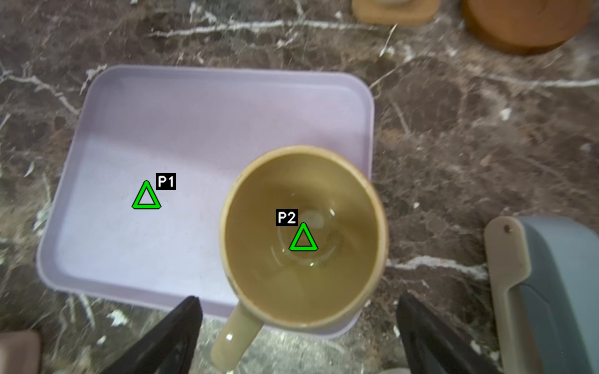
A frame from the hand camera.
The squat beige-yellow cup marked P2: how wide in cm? Approximately 8.0 cm
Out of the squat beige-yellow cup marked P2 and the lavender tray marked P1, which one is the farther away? The lavender tray
